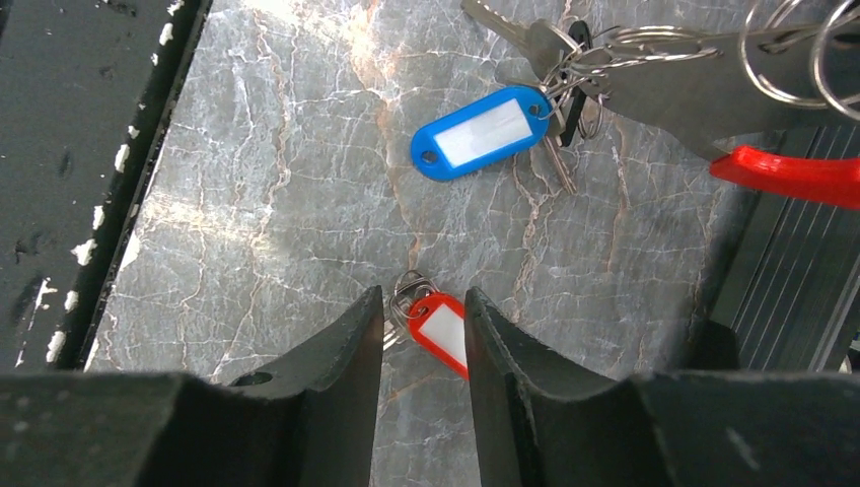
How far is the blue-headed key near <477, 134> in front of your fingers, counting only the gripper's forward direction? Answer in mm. approx. 38 mm
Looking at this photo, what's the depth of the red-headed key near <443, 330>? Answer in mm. approx. 171 mm
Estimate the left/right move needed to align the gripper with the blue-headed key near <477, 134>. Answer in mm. right by 18 mm
